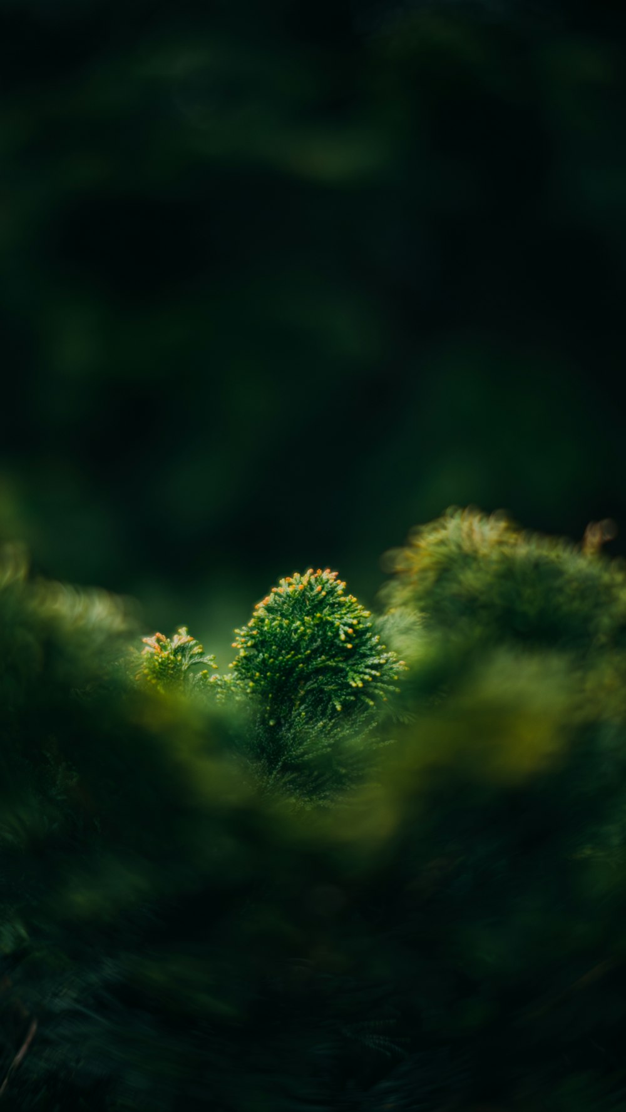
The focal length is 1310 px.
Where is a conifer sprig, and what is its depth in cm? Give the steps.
Location: (313, 651)
Edges: (245, 626), (396, 679)
Span in the image = sqrt((396 - 245)^2 + (679 - 626)^2) = 160 px
True span ≈ 5.5 cm
Distance from the camera = focal length * true span / span in the image = 1310 * 5.5 / 160 = 45.0 cm
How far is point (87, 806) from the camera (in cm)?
38.7
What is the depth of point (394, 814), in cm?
39.0
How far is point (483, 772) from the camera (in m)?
0.385
